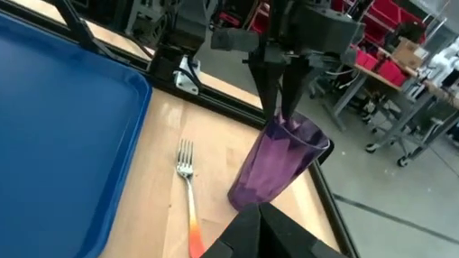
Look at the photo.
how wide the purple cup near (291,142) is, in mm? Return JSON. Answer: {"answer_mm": 71}
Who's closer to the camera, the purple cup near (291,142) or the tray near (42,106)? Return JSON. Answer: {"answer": "purple cup"}
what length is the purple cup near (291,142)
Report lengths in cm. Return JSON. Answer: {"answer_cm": 16.3}
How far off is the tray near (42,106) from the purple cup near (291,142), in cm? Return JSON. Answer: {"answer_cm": 34.4}
